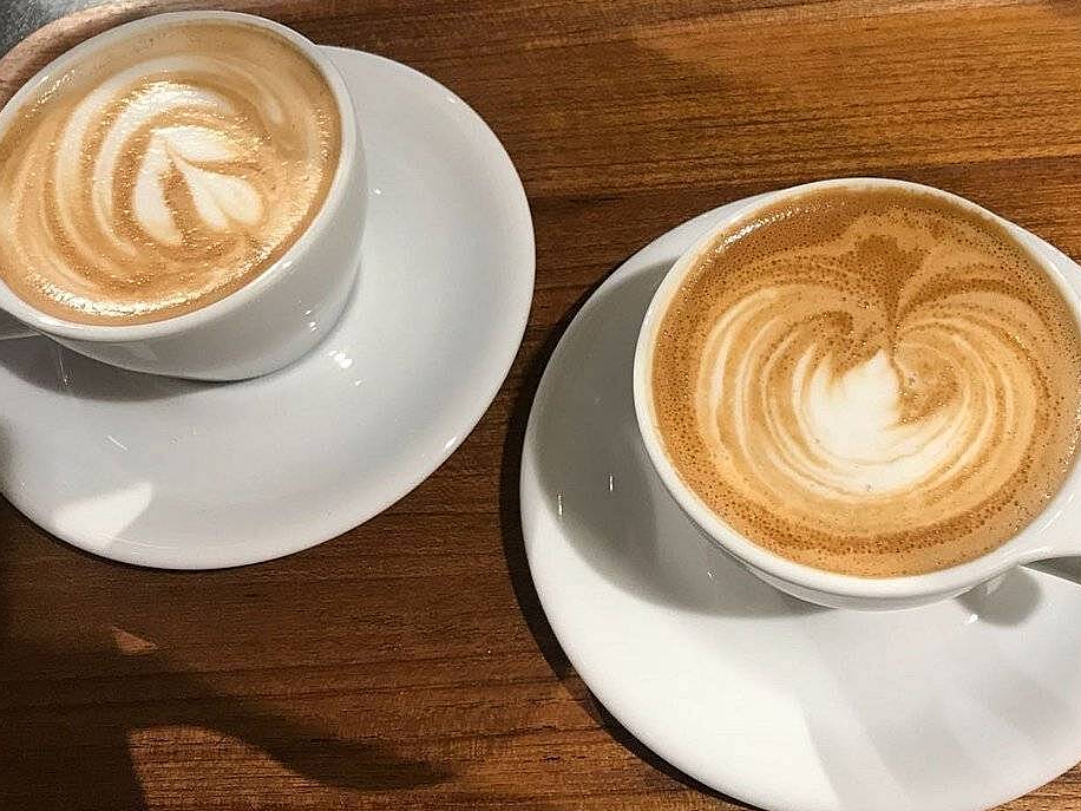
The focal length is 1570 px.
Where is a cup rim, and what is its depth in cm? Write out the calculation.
Position in the image: (816, 576)
Edges: (634, 359), (1075, 491)
Size in pixels = sqrt((1075 - 634)^2 + (491 - 359)^2) = 460 px
True size ≈ 9.2 cm
Depth = focal length * true size / size in pixels = 1570 * 9.2 / 460 = 31.4 cm
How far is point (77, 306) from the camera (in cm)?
36.9
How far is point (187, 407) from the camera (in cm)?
40.3
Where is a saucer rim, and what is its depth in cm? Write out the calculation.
Position in the image: (395, 486)
Edges: (106, 558), (523, 189)
Size in pixels = sqrt((523 - 106)^2 + (558 - 189)^2) = 557 px
True size ≈ 13.6 cm
Depth = focal length * true size / size in pixels = 1570 * 13.6 / 557 = 38.3 cm
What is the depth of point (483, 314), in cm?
39.4
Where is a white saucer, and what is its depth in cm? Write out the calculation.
Position in the image: (299, 410)
Edges: (48, 529), (529, 210)
Size in pixels = sqrt((529 - 48)^2 + (529 - 210)^2) = 577 px
True size ≈ 14.6 cm
Depth = focal length * true size / size in pixels = 1570 * 14.6 / 577 = 39.7 cm
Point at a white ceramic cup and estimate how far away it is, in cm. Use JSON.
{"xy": [1059, 538], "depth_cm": 30.5}
